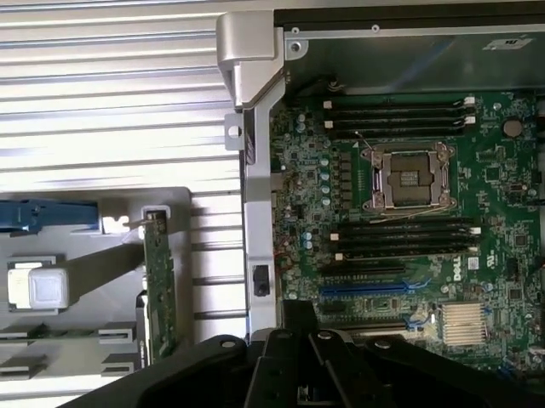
Query: Next: point (530, 264) or point (249, 47), which is closer to the camera?
Result: Point (249, 47).
Query: Next: point (426, 326) or point (436, 361), which is closer to the camera?
Result: Point (436, 361).
Query: Camera-to-point (518, 113) range (centimetres)? No need to be exact. Spell it out.
Result: Thirty-six centimetres.
Query: How distant is point (436, 361) from point (518, 113) (centimetres)? No need to be exact. Spell it out.
Result: Thirty-seven centimetres.
Query: For this image, determine the depth of point (529, 147). I need it in centimetres. No need to be exact. Spell it out.
Result: Thirty-six centimetres.
Query: At what distance from the camera does point (46, 150) appear (centimetres)? No need to be exact. Spell it out.
Result: Thirty-eight centimetres.
Query: What's the length of the vector from point (46, 150) to point (529, 147) (centimetres)? No need to be exact. Spell it out.
Result: Fifty-three centimetres.
Query: I need the actual distance from point (530, 264) to point (249, 47), not the on-screen one. I need it in centimetres. No need to be exact. Spell it out.
Result: Thirty-seven centimetres.
